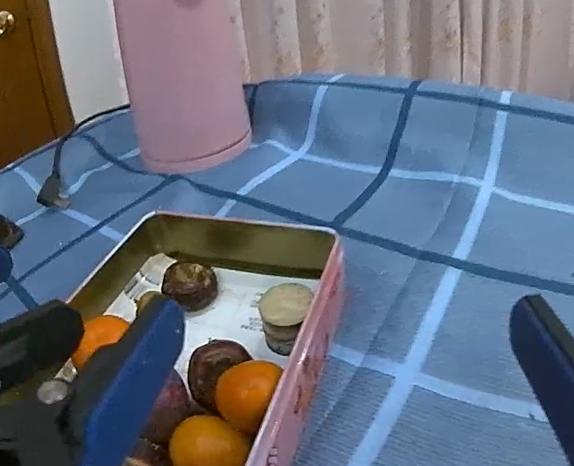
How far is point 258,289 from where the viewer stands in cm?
30.3

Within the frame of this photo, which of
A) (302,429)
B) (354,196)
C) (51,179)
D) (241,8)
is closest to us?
(302,429)

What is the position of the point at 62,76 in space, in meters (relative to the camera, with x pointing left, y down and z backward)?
(0.602, -0.385, -0.981)

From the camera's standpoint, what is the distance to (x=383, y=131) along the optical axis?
0.44 meters

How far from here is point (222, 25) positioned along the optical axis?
420mm

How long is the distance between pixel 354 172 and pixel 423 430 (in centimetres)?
27.8

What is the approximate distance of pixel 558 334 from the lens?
84mm

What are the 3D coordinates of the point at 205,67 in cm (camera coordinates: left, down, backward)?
(8.8, -16.8, -42.1)

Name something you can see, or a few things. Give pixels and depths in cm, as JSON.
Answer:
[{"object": "checked tablecloth", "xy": [535, 235], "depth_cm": 30.1}]

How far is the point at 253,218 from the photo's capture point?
37.6 centimetres

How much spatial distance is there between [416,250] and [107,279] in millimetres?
222

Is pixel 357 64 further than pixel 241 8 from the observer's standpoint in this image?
Yes

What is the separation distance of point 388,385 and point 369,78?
0.37 meters

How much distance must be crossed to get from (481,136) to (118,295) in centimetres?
35.4

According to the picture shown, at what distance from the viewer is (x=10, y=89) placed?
0.92 m

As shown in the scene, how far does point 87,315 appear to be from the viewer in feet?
0.85

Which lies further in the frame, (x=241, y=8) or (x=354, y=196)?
(x=241, y=8)

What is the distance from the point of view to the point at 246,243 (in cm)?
30.4
